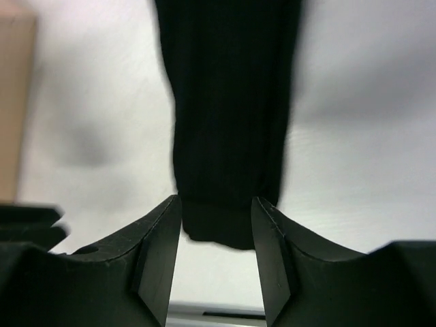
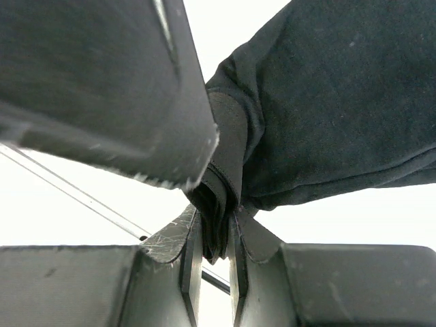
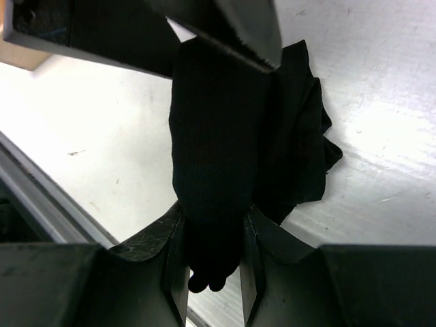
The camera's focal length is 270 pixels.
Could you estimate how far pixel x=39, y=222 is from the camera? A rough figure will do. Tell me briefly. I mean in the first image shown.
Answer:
The camera's distance to pixel x=39, y=222 comes out to 235 millimeters.
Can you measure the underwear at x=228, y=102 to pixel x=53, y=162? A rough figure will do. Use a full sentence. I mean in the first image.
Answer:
The 3D distance between the underwear at x=228, y=102 and pixel x=53, y=162 comes to 234 millimeters.
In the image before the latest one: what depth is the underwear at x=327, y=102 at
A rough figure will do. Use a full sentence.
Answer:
The distance from the camera to the underwear at x=327, y=102 is 165 millimeters.
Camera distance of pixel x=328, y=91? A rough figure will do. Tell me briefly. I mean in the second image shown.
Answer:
The camera is separated from pixel x=328, y=91 by 164 millimeters.
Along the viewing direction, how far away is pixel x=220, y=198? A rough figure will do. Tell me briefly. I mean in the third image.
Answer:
Along the camera's viewing axis, pixel x=220, y=198 is 108 millimeters out.
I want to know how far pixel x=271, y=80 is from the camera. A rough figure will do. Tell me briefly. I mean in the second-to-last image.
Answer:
Pixel x=271, y=80 appears at a camera distance of 177 millimeters.
